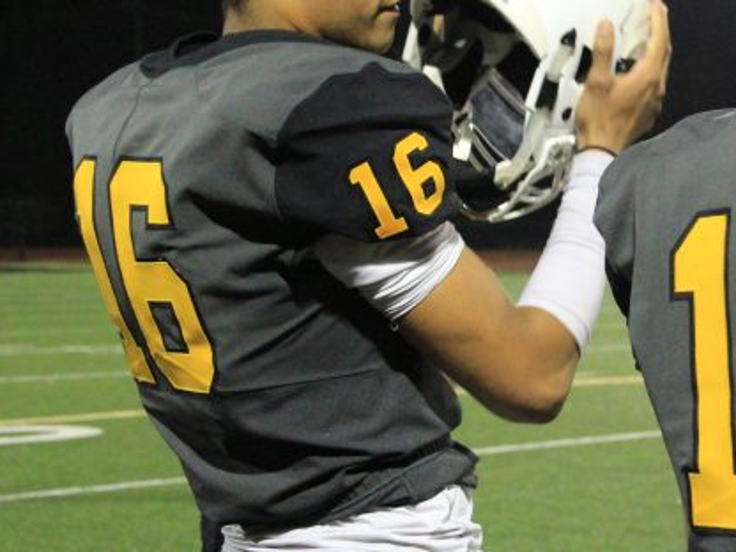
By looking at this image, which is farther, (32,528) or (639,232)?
(32,528)

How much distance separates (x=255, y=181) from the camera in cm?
206

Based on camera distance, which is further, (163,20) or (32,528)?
(163,20)

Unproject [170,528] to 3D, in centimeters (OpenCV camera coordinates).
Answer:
(-88, 113, 806)

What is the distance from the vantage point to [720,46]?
1680 inches

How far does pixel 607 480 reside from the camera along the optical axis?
9156 mm

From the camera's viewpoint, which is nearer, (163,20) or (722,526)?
(722,526)

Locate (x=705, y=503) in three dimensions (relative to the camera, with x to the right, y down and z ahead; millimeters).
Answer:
(323, 219, 1688)

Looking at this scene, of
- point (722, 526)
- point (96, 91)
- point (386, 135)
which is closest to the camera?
point (722, 526)

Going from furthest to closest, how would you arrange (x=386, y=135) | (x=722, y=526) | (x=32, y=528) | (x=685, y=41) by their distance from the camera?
(x=685, y=41) > (x=32, y=528) > (x=386, y=135) > (x=722, y=526)

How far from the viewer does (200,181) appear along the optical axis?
6.88 ft

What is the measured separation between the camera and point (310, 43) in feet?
7.09

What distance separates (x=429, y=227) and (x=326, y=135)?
16cm

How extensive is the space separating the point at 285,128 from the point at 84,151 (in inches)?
16.9

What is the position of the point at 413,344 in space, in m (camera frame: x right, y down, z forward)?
(0.05, 0.08, 2.12)

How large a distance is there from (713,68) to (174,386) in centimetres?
4191

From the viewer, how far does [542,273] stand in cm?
221

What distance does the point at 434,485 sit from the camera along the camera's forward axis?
7.07 feet

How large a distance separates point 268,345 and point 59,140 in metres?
47.1

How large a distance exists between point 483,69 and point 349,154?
47 cm

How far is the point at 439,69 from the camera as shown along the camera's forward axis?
96.2 inches

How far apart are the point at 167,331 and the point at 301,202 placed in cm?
29

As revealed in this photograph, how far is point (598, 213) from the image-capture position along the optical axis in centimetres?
183
